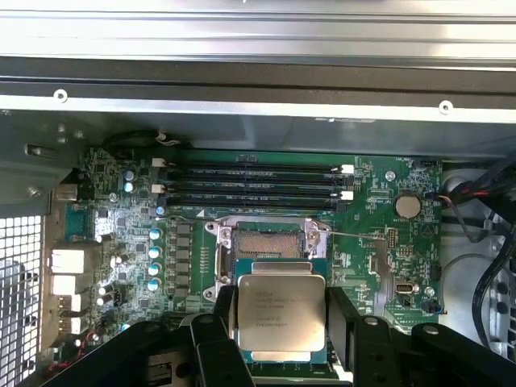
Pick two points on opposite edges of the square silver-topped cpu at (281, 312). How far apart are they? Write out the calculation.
Actual span ~ 3.2 cm
Endpoints: (281, 275), (281, 351)
Span in pixels = 351 - 275 = 76 px
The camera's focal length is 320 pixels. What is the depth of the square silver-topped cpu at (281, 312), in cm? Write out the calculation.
Distance from the camera = focal length * actual span / span in pixels = 320 * 3.2 / 76 = 13.5 cm
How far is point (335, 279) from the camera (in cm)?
26.2
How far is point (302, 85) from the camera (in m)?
0.111
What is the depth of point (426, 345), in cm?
9.2
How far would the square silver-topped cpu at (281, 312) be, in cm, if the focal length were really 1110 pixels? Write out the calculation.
Distance from the camera = focal length * actual span / span in pixels = 1110 * 3.2 / 76 = 46.7 cm
